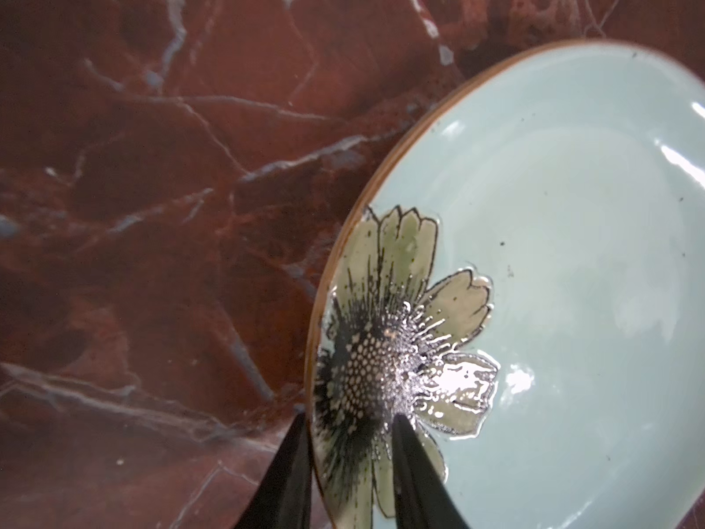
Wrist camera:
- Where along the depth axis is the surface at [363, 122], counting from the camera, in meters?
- around 0.100 m
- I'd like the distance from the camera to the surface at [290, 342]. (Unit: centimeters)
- around 10.2 cm
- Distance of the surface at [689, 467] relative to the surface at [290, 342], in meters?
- around 0.205 m
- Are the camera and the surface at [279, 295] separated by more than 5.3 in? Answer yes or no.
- no
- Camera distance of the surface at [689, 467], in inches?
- around 5.7 in
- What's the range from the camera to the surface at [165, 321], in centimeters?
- around 9.3 cm
